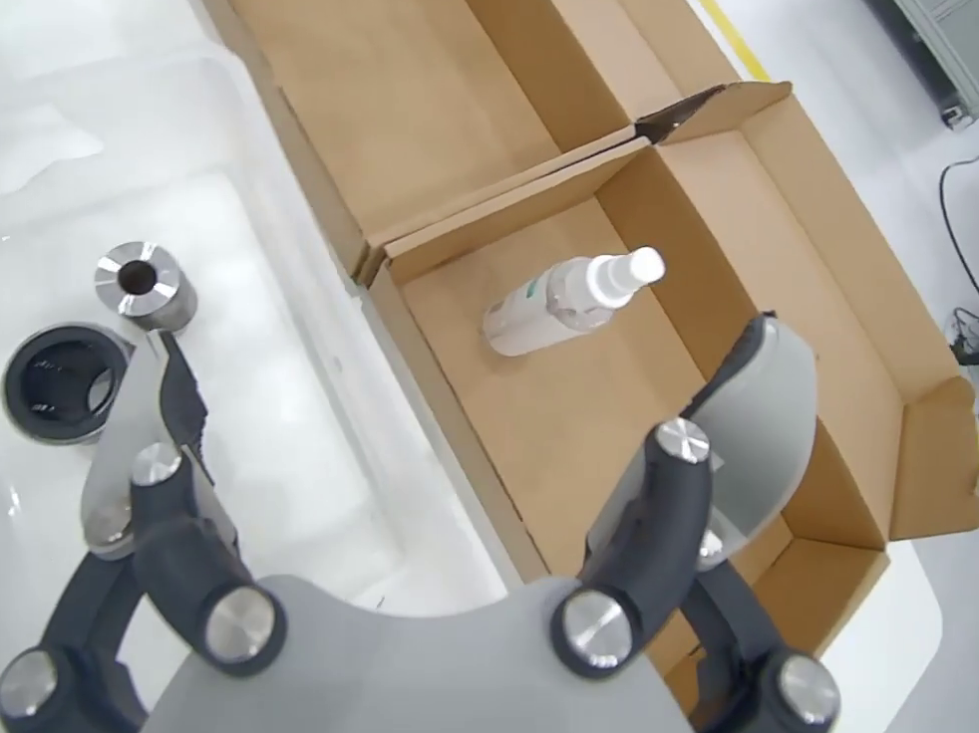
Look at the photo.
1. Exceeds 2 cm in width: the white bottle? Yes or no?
Yes
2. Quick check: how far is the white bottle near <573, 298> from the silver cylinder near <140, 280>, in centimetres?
It comes to 21.3 cm.
